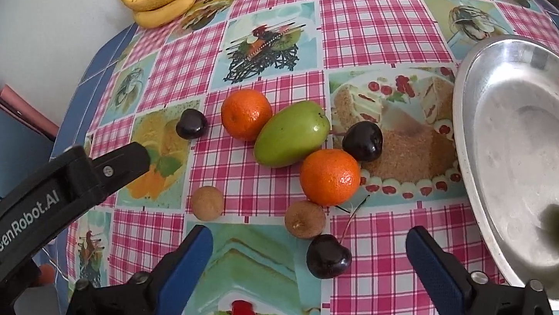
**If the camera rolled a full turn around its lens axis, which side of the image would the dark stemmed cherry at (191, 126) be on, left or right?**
left

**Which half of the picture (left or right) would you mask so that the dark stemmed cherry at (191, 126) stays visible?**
right

